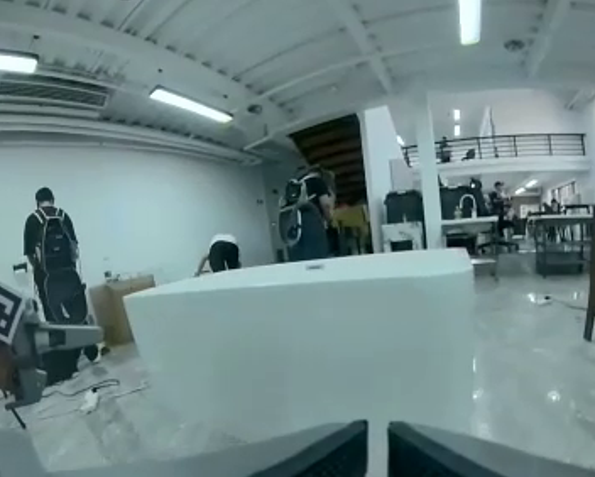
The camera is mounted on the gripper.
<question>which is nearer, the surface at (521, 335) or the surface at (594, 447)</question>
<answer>The surface at (594, 447), I think.</answer>
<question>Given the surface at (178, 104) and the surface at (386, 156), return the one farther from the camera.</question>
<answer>Looks like the surface at (386, 156).</answer>
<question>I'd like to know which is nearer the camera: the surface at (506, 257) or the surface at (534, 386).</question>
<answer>The nearer one is the surface at (534, 386).</answer>
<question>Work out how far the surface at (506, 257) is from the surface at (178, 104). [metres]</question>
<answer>I'd say 4.61 m.</answer>
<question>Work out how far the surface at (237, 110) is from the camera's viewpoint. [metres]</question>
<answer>It's roughly 3.69 m from the lens.</answer>
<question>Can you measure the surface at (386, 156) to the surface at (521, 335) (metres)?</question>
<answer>4.20 m</answer>
